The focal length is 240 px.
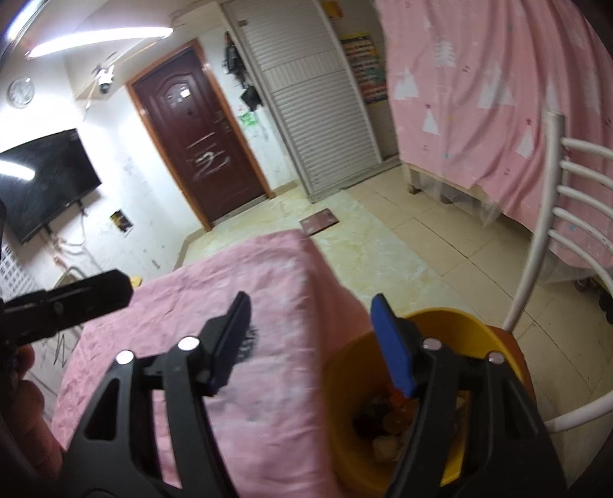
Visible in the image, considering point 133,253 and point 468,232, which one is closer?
point 468,232

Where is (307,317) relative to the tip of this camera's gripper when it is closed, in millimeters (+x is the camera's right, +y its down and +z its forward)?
(-3, 30, 72)

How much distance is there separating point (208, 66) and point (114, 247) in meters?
1.903

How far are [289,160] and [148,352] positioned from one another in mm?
1873

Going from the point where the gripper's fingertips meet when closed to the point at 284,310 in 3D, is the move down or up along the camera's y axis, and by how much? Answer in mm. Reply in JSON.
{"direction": "down", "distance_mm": 26}

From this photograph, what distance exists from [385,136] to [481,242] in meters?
1.407

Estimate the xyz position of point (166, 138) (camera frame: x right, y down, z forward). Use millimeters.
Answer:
(-1555, -1120, 2033)

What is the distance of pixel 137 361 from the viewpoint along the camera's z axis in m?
0.061

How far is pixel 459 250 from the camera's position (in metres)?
1.088

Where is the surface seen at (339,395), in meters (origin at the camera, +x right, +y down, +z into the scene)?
(0.039, 0.204, 0.263)

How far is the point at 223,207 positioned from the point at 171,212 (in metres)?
0.646

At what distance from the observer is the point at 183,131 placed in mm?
2075

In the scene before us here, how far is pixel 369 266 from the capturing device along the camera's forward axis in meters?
1.278

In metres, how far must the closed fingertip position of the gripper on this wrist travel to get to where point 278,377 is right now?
0.076

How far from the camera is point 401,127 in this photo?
1.348m

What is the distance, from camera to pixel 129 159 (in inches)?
72.34

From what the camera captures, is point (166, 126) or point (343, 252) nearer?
point (343, 252)

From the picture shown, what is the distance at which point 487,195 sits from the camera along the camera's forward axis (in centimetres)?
89.1

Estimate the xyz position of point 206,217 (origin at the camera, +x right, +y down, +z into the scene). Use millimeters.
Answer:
(-1220, -284, 2582)

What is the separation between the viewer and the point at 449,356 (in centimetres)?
6.4

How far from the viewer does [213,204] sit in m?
2.542

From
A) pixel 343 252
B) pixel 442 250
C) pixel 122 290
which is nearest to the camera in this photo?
pixel 122 290

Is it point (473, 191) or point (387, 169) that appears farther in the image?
point (387, 169)

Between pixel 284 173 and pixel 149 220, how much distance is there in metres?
1.553

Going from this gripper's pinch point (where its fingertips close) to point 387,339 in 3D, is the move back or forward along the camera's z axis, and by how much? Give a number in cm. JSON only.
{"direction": "back", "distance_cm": 4.2}

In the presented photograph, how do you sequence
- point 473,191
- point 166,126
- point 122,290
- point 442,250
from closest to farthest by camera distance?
point 122,290
point 473,191
point 442,250
point 166,126

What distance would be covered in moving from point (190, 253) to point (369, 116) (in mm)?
2279
